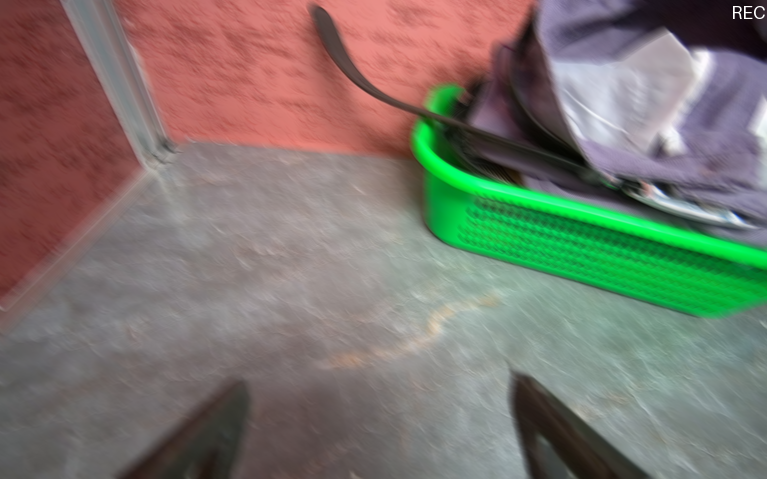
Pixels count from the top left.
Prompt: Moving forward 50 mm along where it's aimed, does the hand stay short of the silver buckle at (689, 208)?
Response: Yep.

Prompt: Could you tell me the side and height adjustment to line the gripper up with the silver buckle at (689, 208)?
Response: Approximately 211 mm to the right and 22 mm up.

